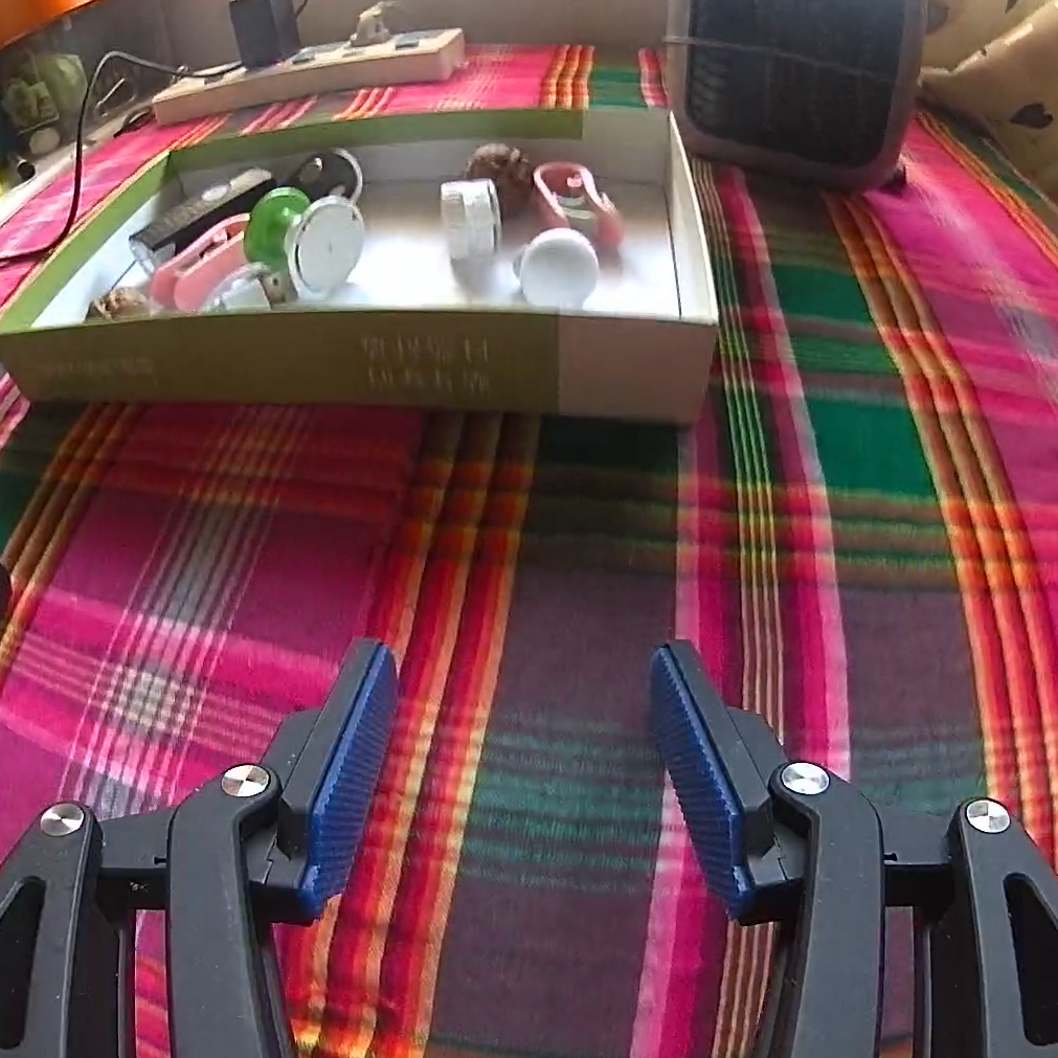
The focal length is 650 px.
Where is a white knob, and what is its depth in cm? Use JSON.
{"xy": [556, 266], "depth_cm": 18.3}
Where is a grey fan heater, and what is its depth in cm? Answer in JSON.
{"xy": [793, 48], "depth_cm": 20.8}
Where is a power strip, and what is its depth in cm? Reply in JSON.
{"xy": [312, 70], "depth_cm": 37.9}
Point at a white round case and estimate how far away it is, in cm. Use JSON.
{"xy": [471, 215], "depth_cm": 20.0}
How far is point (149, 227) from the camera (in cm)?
21.9
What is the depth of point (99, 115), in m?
0.463
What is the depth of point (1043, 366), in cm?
18.2
